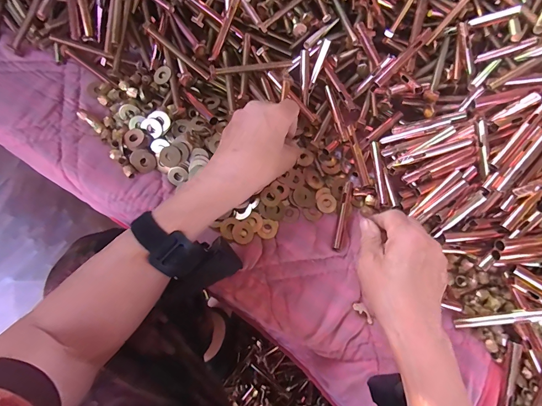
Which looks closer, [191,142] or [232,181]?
[232,181]

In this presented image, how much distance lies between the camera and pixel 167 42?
41.9cm

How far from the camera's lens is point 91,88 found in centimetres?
39.6

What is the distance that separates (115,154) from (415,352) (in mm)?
362

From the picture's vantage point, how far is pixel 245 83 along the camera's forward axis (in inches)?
15.52

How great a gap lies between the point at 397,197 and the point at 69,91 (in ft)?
1.395

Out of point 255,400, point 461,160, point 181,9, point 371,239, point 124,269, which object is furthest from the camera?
point 255,400

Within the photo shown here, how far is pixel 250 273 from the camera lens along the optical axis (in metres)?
0.350

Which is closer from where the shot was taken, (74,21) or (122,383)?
(122,383)

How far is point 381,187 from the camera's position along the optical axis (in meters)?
0.383

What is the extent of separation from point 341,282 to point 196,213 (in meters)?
0.185

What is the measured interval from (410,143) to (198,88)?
279 mm

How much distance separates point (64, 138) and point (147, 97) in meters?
0.107

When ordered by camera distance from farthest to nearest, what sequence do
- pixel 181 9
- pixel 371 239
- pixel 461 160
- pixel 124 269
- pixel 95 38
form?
pixel 181 9, pixel 95 38, pixel 461 160, pixel 371 239, pixel 124 269

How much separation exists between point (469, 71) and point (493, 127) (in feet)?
0.255

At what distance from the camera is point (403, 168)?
38.2cm

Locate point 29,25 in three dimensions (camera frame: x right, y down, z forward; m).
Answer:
(-0.299, -0.220, 0.392)

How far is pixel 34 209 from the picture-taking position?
580mm

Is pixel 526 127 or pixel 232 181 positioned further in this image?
pixel 526 127

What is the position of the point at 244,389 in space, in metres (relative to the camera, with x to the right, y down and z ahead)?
(-0.054, 0.383, 0.650)

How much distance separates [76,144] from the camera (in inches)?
14.68

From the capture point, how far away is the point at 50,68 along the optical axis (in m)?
0.402

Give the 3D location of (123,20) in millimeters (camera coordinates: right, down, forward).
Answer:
(-182, -225, 389)
